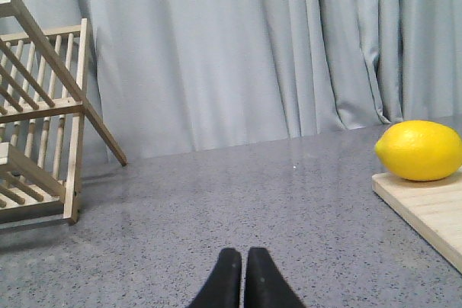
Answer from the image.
How far off are the gripper fingertips from the lemon?
[1] 0.53 m [2] 0.32 m
Answer: [2]
